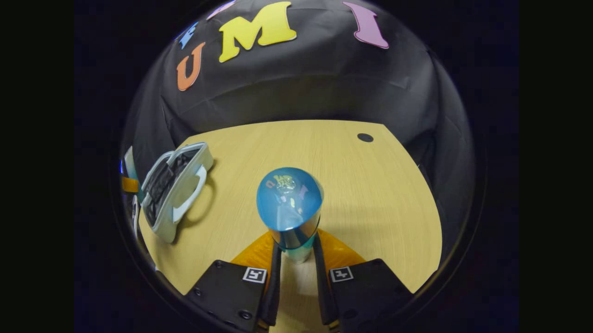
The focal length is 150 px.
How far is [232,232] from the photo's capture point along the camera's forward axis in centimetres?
23.0

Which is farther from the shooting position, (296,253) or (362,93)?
(362,93)

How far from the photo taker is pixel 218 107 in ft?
1.859

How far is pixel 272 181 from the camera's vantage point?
0.272 ft

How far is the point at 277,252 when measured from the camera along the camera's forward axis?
103mm

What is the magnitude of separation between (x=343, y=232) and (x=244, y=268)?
0.175 m

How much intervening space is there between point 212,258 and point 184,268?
7.8cm

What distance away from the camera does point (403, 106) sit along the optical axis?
0.458 meters

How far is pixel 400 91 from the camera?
41.3 centimetres

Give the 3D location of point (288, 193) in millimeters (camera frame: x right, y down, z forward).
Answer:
(-3, 7, 78)

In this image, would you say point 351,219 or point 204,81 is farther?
point 204,81

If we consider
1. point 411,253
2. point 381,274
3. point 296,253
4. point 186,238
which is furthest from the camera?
point 186,238

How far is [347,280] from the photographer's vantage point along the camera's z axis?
2.51 inches

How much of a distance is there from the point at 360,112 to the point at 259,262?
2.121ft

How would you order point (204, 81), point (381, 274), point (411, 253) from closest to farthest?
1. point (381, 274)
2. point (411, 253)
3. point (204, 81)

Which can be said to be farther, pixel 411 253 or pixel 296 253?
pixel 411 253

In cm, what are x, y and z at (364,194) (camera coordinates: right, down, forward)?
(13.0, 2.8, 26.1)

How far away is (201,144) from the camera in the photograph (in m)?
0.350

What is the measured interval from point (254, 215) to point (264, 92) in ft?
1.763

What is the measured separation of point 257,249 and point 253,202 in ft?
0.579

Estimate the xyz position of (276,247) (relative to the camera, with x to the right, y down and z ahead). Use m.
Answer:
(-0.014, 0.060, 0.109)

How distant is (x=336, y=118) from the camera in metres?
0.565

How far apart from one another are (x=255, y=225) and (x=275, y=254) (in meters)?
0.148
